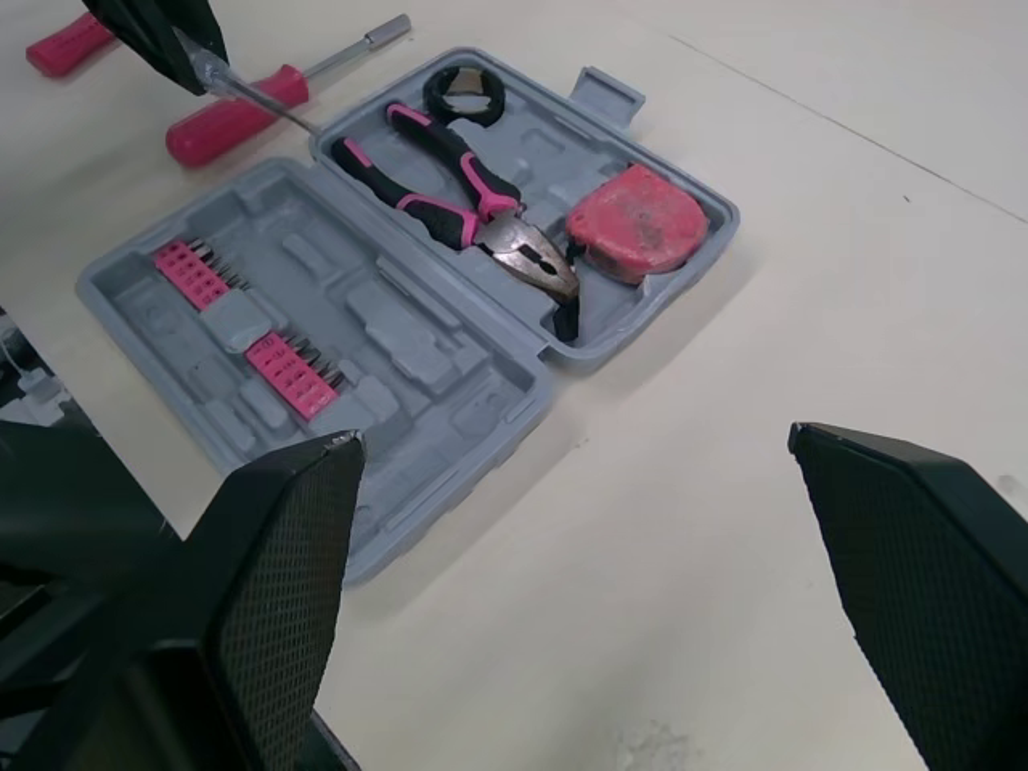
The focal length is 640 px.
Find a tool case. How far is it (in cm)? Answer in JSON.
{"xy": [444, 349], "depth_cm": 28.3}
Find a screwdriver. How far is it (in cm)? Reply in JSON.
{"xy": [219, 127], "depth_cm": 35.7}
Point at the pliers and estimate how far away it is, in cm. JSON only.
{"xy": [493, 225], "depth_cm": 31.2}
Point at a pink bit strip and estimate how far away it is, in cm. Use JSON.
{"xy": [297, 384], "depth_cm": 26.9}
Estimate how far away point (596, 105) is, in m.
0.346
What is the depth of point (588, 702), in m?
0.224
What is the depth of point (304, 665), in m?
0.074
